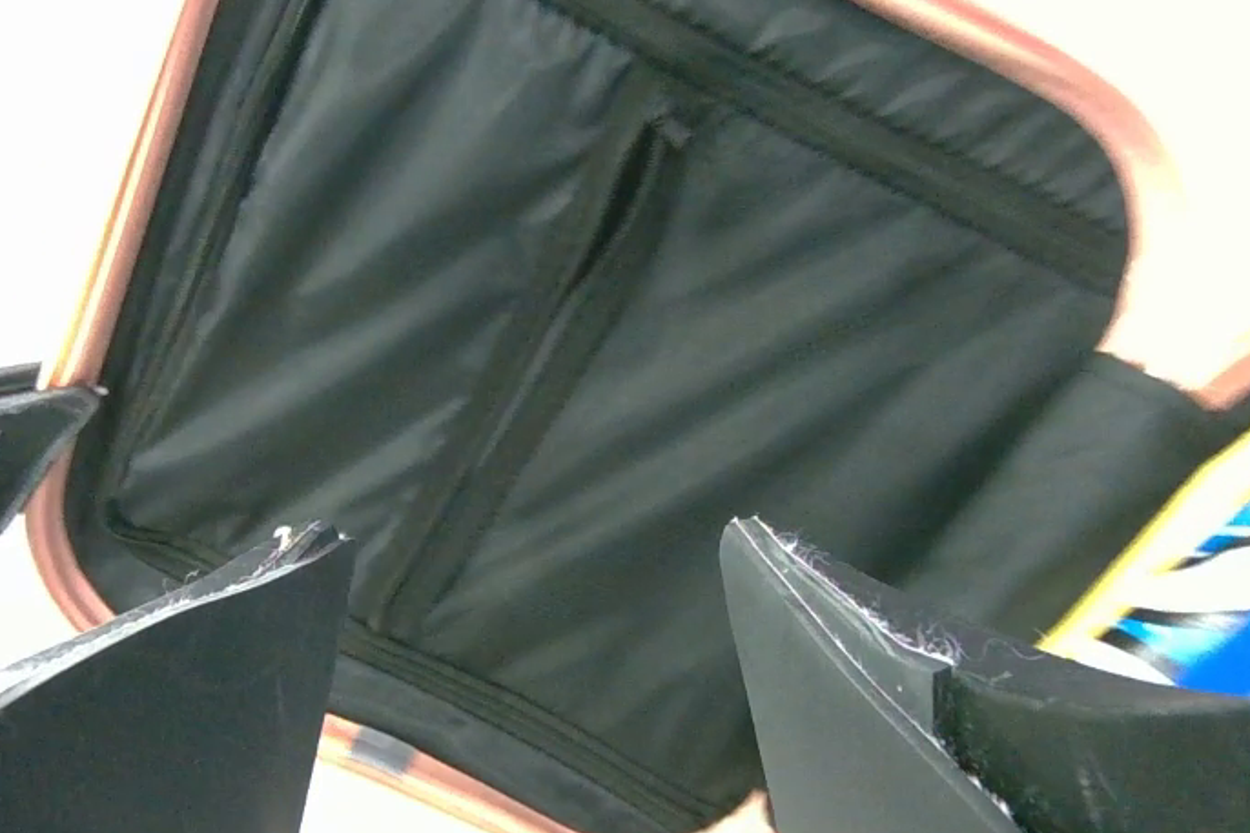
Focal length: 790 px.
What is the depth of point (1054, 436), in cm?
32.2
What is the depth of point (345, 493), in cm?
36.1
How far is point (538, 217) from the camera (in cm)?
33.5
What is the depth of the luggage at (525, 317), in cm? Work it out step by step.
Physical size ≈ 41.4 cm
Endpoints: (144, 133), (1088, 588)
Apparent size = √((1088 - 144)² + (588 - 133)²) = 1048 px
Depth = focal length · physical size / apparent size = 790 · 41.4 / 1048 = 31.2 cm
